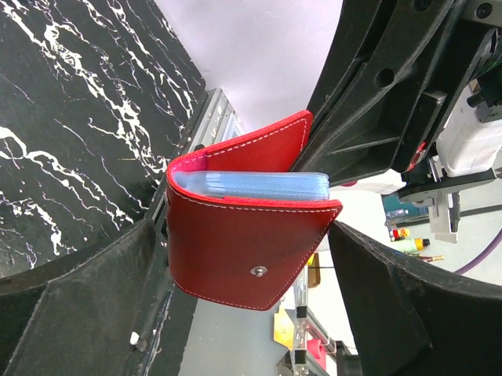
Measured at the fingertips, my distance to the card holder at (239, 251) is 0.016 m.
